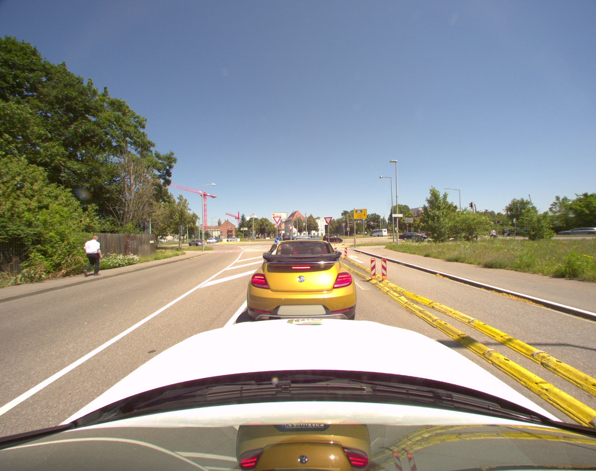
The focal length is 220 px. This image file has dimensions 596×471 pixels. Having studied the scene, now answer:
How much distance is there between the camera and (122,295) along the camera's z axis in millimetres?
6453

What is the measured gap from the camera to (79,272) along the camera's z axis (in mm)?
10893

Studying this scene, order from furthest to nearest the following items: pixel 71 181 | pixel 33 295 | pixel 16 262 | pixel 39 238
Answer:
pixel 71 181 > pixel 39 238 > pixel 16 262 > pixel 33 295

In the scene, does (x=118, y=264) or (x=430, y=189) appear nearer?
(x=118, y=264)

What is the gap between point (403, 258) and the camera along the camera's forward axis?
41.4 ft

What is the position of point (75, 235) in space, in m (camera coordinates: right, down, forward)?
(-11.55, 0.07, 11.36)

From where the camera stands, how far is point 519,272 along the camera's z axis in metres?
7.25

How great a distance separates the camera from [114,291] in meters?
7.13

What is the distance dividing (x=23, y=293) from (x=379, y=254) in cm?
1637

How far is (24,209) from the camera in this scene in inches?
443

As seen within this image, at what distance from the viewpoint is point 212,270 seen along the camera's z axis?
10.8 metres

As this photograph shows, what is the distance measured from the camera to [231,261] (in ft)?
47.6

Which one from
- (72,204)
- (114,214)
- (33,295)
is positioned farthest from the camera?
(114,214)

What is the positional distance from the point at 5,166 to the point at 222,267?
10919mm

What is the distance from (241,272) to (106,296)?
14.6ft

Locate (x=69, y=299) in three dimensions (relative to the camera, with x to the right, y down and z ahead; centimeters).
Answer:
(-658, 181, 632)

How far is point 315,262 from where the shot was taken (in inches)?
135

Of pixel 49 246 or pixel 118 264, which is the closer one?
pixel 49 246

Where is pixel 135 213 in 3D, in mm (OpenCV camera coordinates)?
(-12752, -1564, 17090)

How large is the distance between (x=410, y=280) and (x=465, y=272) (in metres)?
2.29

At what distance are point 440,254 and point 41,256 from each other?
18.7 meters

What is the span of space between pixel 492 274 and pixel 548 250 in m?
7.95

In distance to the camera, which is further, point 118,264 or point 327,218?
point 327,218
